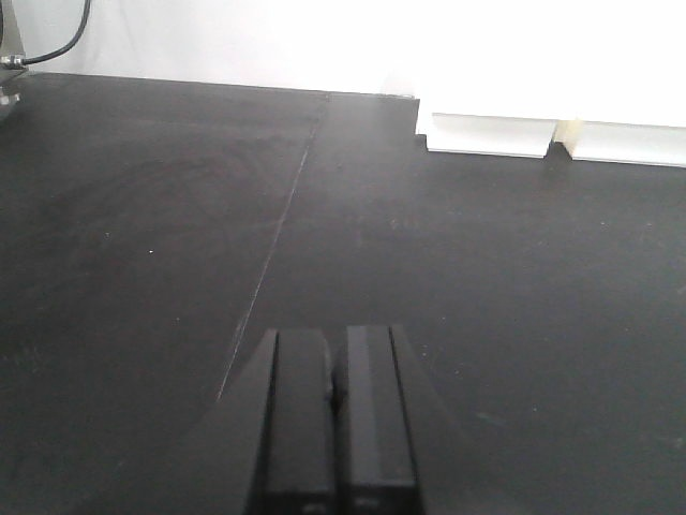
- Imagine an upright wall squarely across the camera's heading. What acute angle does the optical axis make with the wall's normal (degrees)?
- 35°.
